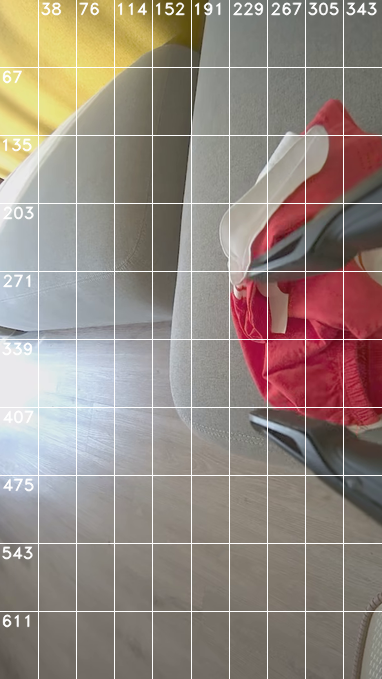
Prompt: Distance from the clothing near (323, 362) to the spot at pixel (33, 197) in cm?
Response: 86.4

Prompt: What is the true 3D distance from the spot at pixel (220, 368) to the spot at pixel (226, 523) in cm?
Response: 50.6

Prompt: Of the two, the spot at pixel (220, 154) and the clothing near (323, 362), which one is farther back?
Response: spot at pixel (220, 154)

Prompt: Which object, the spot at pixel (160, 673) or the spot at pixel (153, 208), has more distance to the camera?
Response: spot at pixel (160, 673)

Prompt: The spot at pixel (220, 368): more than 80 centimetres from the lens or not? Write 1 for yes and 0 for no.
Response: 0

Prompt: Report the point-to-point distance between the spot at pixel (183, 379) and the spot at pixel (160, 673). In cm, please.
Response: 84.8

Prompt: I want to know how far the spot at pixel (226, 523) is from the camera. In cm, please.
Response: 70.2

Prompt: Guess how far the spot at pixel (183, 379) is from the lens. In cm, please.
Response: 41.9

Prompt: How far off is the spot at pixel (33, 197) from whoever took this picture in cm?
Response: 83.7

